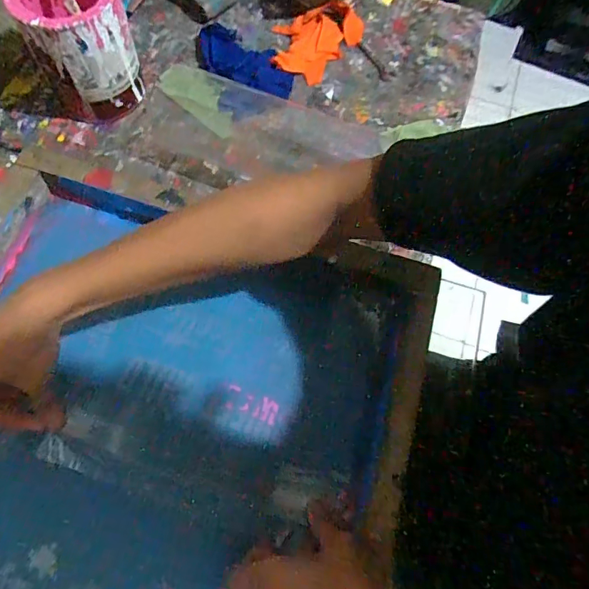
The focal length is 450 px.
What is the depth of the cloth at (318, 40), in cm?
60.6
